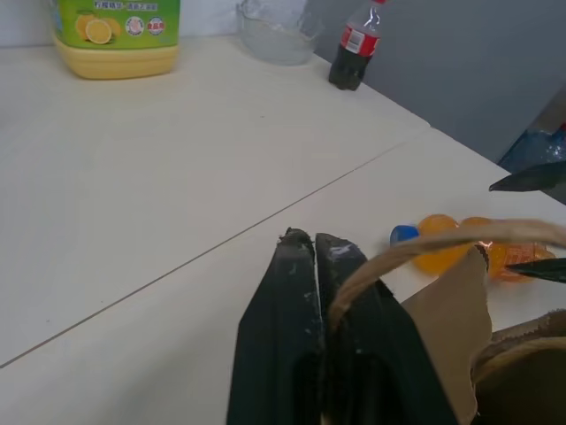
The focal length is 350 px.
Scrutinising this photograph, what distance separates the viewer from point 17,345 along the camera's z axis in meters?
0.21

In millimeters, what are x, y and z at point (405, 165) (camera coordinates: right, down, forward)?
(176, -69, 493)

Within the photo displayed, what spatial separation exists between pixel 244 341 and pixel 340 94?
24.55 inches

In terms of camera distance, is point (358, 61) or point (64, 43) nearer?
point (64, 43)

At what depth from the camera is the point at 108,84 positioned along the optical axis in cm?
44.4

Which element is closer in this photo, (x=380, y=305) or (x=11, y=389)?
(x=380, y=305)

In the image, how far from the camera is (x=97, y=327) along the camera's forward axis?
228 millimetres

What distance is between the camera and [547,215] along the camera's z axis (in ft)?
1.60

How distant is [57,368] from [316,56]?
0.70m

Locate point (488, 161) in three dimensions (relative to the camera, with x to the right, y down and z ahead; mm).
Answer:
(341, -86, 566)

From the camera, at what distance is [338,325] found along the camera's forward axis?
62 millimetres

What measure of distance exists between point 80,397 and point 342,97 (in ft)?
1.86

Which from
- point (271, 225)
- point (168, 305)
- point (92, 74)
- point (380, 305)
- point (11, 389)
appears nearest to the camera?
point (380, 305)

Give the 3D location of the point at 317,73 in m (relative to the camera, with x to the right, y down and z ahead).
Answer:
(0.070, -0.272, 0.669)

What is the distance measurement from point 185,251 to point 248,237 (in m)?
0.06

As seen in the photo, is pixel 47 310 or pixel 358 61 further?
pixel 358 61

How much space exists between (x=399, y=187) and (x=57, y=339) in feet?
1.28

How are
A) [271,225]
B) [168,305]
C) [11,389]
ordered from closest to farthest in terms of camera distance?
[11,389]
[168,305]
[271,225]

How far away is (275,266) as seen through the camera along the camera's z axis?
0.243 feet

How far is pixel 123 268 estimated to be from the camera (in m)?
0.26

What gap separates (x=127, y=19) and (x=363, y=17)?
36.1 centimetres

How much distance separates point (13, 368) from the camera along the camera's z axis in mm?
199

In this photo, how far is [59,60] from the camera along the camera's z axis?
1.494ft
